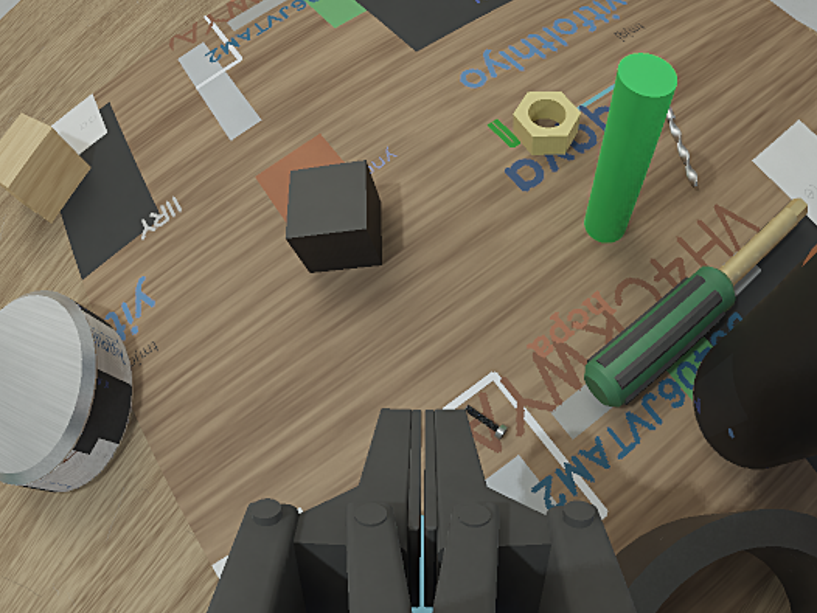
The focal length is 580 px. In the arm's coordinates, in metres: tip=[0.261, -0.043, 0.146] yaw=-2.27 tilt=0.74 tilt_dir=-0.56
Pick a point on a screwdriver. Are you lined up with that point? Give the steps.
Screwdriver: pixel (679, 318)
Going straight down, the gripper lands at: (455, 480)
Gap right in the picture ≈ 0.082 m
Gap up in the picture ≈ 0.050 m
Picture right, in the arm's axes = (cos(yaw), sin(yaw)) = (cos(-2.27), sin(-2.27)) = (-0.644, -0.765)
Picture up, in the arm's axes = (-sin(yaw), cos(yaw)) = (0.765, -0.644)
Move = gap right · picture right + gap up · picture up = 0.082 · (-0.644, -0.765) + 0.050 · (0.765, -0.644) = (-0.015, -0.095) m
New position = tip + move = (0.261, -0.043) + (-0.015, -0.095) = (0.246, -0.138) m
Distance to move = √((-0.015)² + (-0.095)²) = 0.096 m
Lined up (within 0.02 m)? 0.096 ≥ 0.02, so no
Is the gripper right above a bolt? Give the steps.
Bolt: pixel (486, 422)
Going straight down, the gripper lands at: (455, 480)
Gap right in the picture ≈ 0.012 m
Gap up in the picture ≈ 0.020 m
Picture right, in the arm's axes = (cos(yaw), sin(yaw)) = (cos(-2.27), sin(-2.27)) = (-0.644, -0.765)
Picture up, in the arm's axes = (-sin(yaw), cos(yaw)) = (0.765, -0.644)
Move = gap right · picture right + gap up · picture up = 0.012 · (-0.644, -0.765) + 0.020 · (0.765, -0.644) = (0.008, -0.022) m
New position = tip + move = (0.261, -0.043) + (0.008, -0.022) = (0.269, -0.065) m
Distance to move = √(0.008² + (-0.022)²) = 0.023 m
Lined up (within 0.02 m)? 0.023 ≥ 0.02, so no
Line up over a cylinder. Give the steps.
Cylinder: pixel (628, 143)
Going straight down, the gripper lands at: (455, 480)
Gap right in the picture ≈ 0.060 m
Gap up in the picture ≈ 0.092 m
Picture right, in the arm's axes = (cos(yaw), sin(yaw)) = (cos(-2.27), sin(-2.27)) = (-0.644, -0.765)
Picture up, in the arm's axes = (-sin(yaw), cos(yaw)) = (0.765, -0.644)
Move = gap right · picture right + gap up · picture up = 0.060 · (-0.644, -0.765) + 0.092 · (0.765, -0.644) = (0.032, -0.105) m
New position = tip + move = (0.261, -0.043) + (0.032, -0.105) = (0.293, -0.148) m
Distance to move = √(0.032² + (-0.105)²) = 0.110 m
Lined up to begin with (within 0.02 m)? 0.110 ≥ 0.02, so no
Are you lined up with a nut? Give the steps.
Nut: pixel (549, 110)
Going straight down, the gripper lands at: (455, 480)
Gap right in the picture ≈ 0.046 m
Gap up in the picture ≈ 0.157 m
Picture right, in the arm's axes = (cos(yaw), sin(yaw)) = (cos(-2.27), sin(-2.27)) = (-0.644, -0.765)
Picture up, in the arm's axes = (-sin(yaw), cos(yaw)) = (0.765, -0.644)
Move = gap right · picture right + gap up · picture up = 0.046 · (-0.644, -0.765) + 0.157 · (0.765, -0.644) = (0.090, -0.136) m
New position = tip + move = (0.261, -0.043) + (0.090, -0.136) = (0.351, -0.179) m
Distance to move = √(0.090² + (-0.136)²) = 0.163 m
Lined up (within 0.02 m)? 0.163 ≥ 0.02, so no
